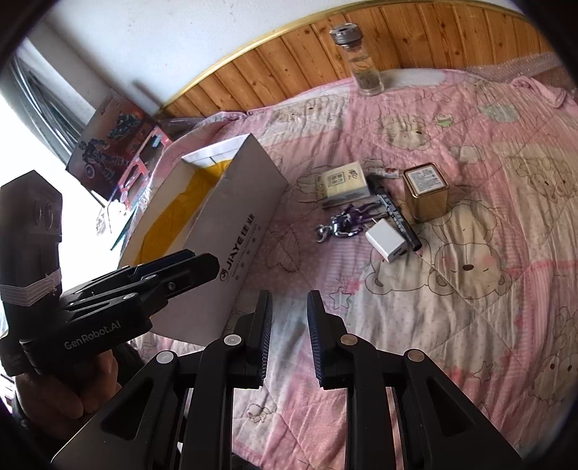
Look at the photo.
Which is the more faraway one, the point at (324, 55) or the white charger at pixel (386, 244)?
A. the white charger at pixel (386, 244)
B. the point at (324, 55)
B
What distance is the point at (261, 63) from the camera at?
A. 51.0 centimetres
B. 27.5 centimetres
A
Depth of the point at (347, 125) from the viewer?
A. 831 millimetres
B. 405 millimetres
B
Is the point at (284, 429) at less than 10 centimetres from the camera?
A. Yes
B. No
B
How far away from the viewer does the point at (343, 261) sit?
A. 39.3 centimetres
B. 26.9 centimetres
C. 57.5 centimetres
B
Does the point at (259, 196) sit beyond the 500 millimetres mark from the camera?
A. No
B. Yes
A
